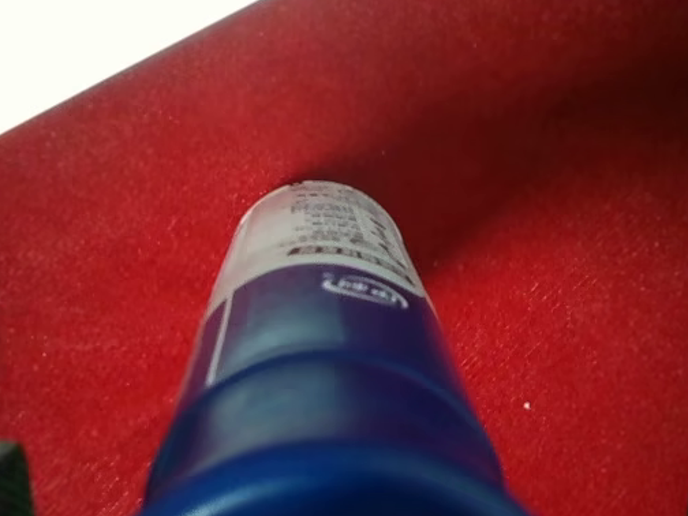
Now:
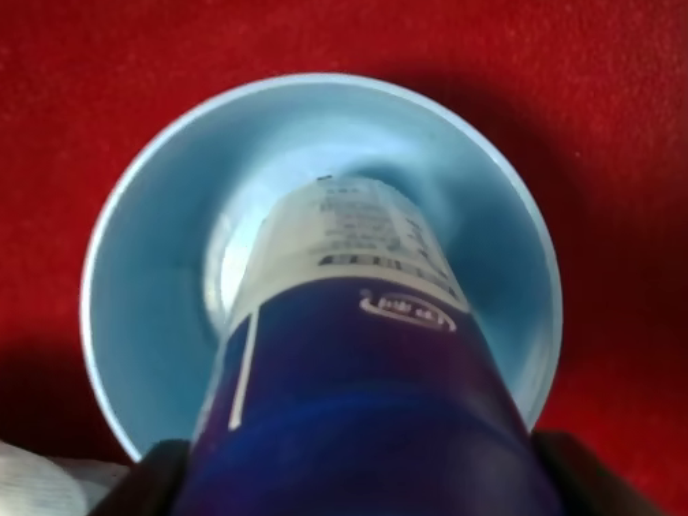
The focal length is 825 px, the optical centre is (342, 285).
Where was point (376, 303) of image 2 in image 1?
moved
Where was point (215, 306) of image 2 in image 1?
out of view
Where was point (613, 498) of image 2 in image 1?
on the gripper
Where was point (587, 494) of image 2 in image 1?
on the gripper
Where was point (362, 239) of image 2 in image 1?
moved
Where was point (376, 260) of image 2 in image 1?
moved
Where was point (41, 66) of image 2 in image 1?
out of view
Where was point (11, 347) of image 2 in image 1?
out of view
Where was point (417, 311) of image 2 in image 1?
moved
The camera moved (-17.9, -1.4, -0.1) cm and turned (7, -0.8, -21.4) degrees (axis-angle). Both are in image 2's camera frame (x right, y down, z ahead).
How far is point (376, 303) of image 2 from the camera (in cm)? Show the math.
Match in image 1: it moved, so can't triangulate
Depth ≈ 10.9 cm
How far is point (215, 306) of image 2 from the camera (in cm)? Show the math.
Match in image 1: out of view, so can't triangulate
Depth ≈ 24.3 cm
